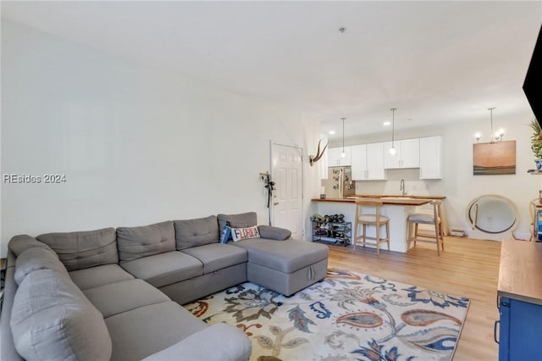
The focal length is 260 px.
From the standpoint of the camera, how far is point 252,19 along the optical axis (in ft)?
7.20

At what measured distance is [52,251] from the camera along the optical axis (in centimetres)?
210

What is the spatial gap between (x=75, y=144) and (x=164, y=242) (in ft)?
4.37

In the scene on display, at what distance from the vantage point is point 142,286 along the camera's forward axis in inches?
81.4

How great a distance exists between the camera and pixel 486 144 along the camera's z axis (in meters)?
5.63

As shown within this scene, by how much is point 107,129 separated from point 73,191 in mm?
718

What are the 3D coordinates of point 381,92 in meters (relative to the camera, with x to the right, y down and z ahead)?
(1.65, -1.31, 3.93)

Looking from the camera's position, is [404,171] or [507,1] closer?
[507,1]

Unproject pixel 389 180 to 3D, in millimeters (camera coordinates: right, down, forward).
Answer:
(3159, 11, 6973)

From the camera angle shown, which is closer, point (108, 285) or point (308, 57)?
point (108, 285)

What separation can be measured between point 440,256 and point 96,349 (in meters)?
4.86

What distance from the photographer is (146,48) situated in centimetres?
269

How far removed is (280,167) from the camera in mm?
4785

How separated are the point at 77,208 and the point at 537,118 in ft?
13.7

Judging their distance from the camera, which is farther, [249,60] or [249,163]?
[249,163]

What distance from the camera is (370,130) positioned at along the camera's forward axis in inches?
261

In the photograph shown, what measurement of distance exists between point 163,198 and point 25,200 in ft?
4.07

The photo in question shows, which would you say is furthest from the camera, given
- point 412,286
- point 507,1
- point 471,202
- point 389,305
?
point 471,202

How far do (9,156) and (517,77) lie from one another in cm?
565

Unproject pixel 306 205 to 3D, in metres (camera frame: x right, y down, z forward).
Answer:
(0.72, 0.51, 5.39)

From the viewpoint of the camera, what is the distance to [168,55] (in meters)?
2.82

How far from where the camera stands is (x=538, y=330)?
116 cm

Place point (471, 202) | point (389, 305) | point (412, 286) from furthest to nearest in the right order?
point (471, 202) → point (412, 286) → point (389, 305)
